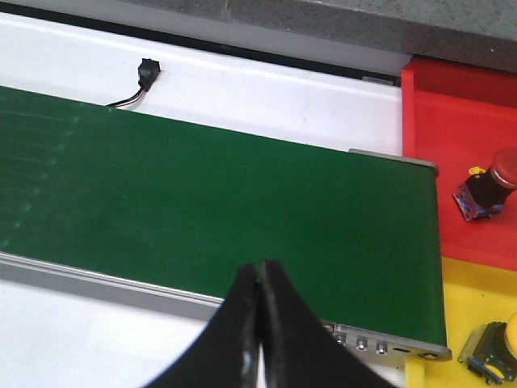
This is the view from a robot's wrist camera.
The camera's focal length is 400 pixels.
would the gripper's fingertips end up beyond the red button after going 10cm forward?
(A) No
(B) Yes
A
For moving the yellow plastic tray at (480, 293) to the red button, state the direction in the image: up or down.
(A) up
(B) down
A
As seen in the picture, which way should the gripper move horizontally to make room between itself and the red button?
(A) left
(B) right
A
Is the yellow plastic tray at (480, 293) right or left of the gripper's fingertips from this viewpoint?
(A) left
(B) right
B
